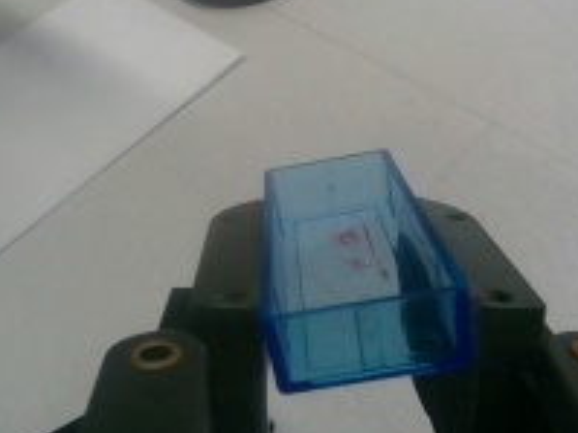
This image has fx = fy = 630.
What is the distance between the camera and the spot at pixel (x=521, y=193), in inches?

8.5 in

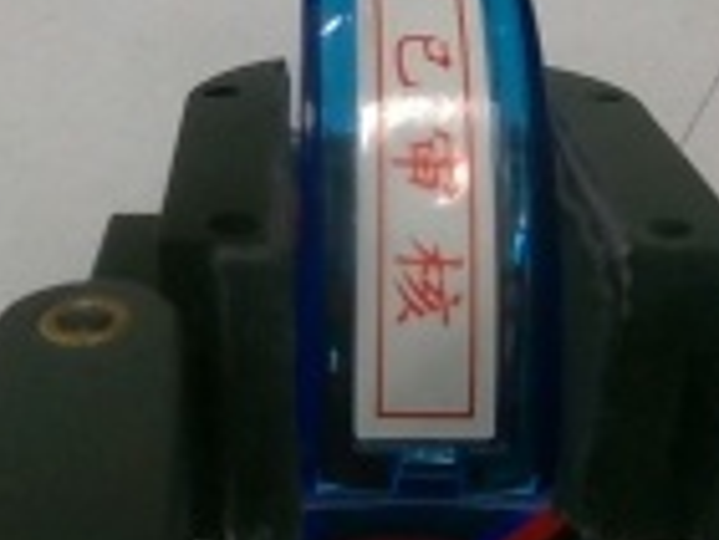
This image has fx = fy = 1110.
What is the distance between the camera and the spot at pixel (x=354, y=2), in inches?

4.1 in

